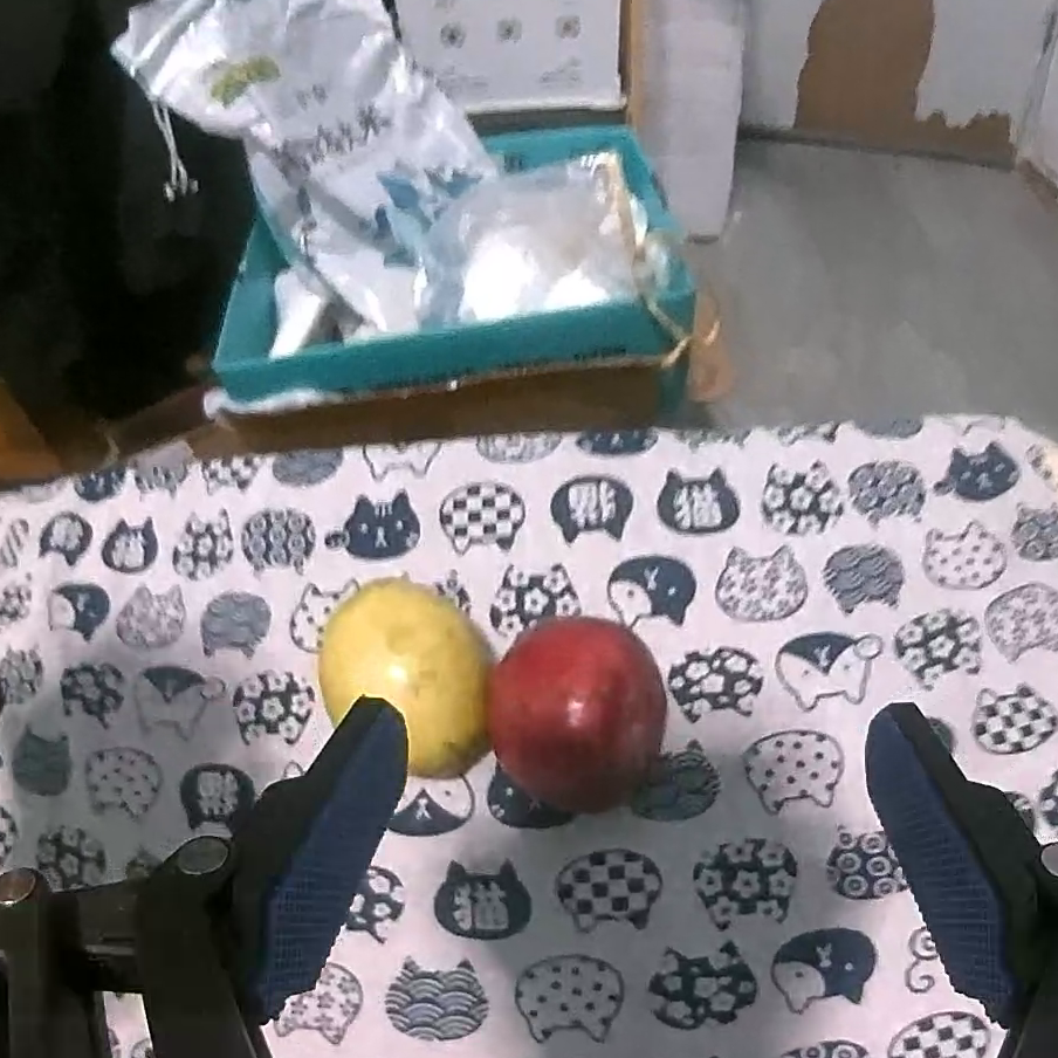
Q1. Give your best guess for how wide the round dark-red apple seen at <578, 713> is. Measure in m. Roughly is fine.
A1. 0.07

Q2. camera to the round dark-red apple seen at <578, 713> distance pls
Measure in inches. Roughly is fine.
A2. 9

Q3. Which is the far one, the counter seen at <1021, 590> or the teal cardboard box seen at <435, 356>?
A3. teal cardboard box

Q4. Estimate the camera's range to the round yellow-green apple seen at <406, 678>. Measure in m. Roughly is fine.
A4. 0.25

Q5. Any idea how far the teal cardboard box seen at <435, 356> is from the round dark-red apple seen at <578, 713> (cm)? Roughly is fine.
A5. 32

